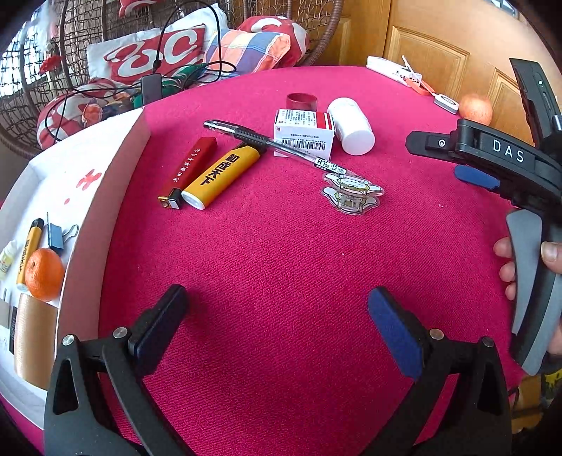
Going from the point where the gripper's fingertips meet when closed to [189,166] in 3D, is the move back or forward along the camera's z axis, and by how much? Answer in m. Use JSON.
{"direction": "forward", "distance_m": 0.026}

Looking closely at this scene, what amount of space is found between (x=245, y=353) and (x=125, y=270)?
0.309 feet

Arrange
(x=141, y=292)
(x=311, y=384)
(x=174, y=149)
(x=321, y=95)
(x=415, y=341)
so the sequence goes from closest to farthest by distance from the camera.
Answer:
(x=415, y=341), (x=311, y=384), (x=141, y=292), (x=174, y=149), (x=321, y=95)

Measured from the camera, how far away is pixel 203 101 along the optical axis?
26.4cm

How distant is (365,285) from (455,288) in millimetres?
74

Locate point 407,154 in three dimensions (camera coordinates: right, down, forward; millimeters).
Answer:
(139, -81, 192)

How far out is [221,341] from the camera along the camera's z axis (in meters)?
0.10

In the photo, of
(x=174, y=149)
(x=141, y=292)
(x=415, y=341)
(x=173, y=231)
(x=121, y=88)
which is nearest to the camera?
(x=415, y=341)

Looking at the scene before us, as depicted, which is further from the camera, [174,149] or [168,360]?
[174,149]

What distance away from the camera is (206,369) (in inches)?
3.46

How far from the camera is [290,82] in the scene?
0.30 meters

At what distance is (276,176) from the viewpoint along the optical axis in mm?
165

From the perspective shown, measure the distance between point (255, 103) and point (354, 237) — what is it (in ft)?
0.73

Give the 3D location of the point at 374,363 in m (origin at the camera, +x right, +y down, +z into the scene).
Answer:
(0.050, 0.070, 0.089)

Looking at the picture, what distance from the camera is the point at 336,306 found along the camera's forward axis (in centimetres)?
10.9

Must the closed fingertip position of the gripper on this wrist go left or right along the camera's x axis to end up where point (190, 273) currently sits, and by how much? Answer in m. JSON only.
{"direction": "left", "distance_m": 0.052}

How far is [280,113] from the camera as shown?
0.546 ft

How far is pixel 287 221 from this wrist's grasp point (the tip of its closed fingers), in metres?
0.04

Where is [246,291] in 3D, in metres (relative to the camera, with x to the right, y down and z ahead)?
(-0.017, 0.033, 0.113)

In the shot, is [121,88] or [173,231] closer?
[173,231]

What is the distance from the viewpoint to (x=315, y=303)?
11.0 centimetres

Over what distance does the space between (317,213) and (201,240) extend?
3.09 inches

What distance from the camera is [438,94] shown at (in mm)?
363

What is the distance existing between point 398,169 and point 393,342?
15.9 cm

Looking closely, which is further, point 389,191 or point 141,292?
point 389,191

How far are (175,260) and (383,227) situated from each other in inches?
5.48

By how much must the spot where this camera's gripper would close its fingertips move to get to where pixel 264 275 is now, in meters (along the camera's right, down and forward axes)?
(-0.007, -0.009, -0.012)
